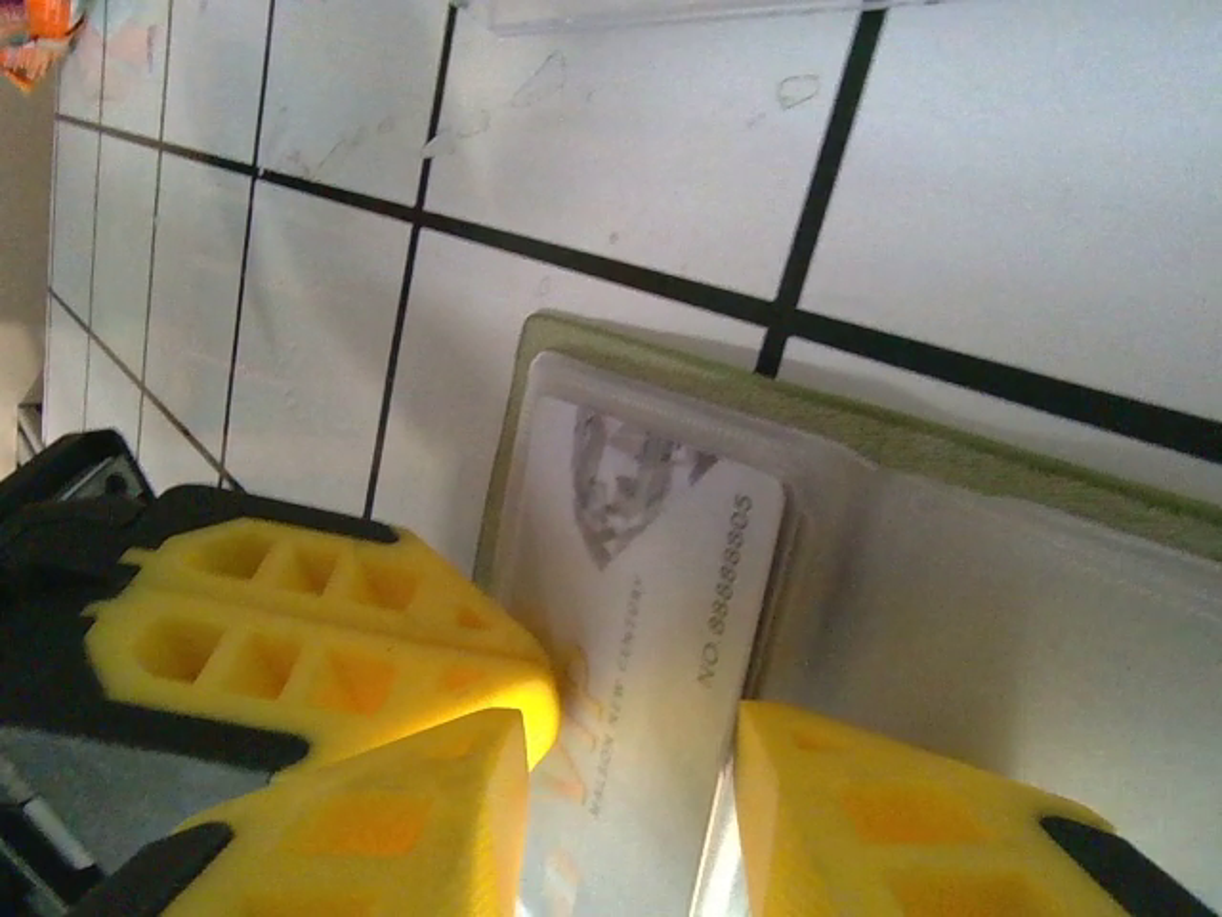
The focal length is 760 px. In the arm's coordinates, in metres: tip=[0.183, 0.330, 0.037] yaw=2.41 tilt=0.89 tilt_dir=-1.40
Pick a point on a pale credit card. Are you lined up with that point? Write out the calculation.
Pale credit card: at (638, 535)
Going straight down, the gripper lands at: (686, 724)
Gap right in the image ≈ -0.007 m
Gap up in the image ≈ 0.024 m
Image right, in the arm's axes = (cos(yaw), sin(yaw)) = (cos(2.41), sin(2.41)) = (-0.744, 0.668)
Image up, in the arm's axes = (-sin(yaw), cos(yaw)) = (-0.668, -0.744)
Move = gap right · image right + gap up · image up = -0.007 · (-0.744, 0.668) + 0.024 · (-0.668, -0.744) = (-0.011, -0.023) m
Target = tip + move = (0.183, 0.330) + (-0.011, -0.023) = (0.172, 0.307) m
Distance to move = √((-0.011)² + (-0.023)²) = 0.025 m
Lined up (within 0.02 m)? 0.025 ≥ 0.02, so no
